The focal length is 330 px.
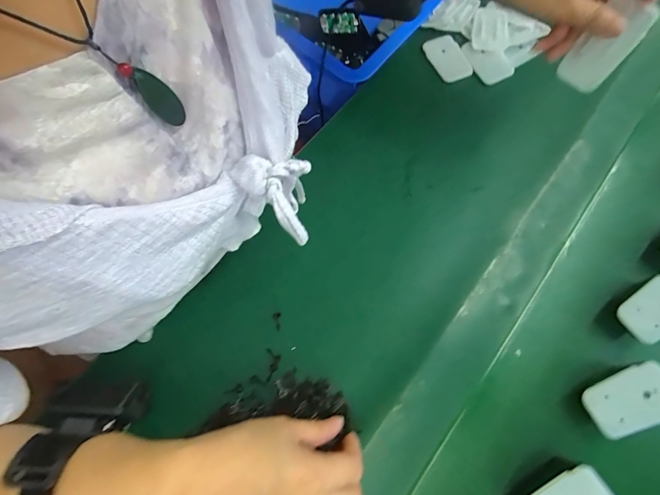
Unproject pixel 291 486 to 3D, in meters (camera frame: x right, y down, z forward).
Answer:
(-0.026, 0.159, 0.225)

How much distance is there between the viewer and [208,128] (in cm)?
20.3

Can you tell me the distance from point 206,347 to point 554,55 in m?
0.449

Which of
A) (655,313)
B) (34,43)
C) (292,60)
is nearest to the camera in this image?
(34,43)

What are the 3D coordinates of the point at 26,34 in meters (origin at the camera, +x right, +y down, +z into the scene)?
(-0.117, -0.082, 0.128)

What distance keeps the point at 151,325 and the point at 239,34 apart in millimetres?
252

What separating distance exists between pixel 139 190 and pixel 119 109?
1.66 inches

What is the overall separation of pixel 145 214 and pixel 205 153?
0.055m

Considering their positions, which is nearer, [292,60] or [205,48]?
[205,48]

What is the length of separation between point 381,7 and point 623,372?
15.72 inches

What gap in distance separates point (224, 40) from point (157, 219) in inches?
4.69

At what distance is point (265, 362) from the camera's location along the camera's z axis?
327mm

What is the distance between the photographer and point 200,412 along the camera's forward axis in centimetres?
31.1

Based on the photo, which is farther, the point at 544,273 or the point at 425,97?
the point at 425,97

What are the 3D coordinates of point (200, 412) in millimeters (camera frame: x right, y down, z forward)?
(-119, 152, 311)

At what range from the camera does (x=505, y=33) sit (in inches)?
16.29

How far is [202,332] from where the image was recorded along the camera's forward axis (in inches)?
13.80

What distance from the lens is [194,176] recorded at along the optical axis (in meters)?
0.201

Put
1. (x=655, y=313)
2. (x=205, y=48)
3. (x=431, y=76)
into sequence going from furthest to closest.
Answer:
(x=431, y=76) → (x=655, y=313) → (x=205, y=48)

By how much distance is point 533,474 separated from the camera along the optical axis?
294mm

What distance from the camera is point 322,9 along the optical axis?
1.689ft

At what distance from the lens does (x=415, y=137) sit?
19.18 inches
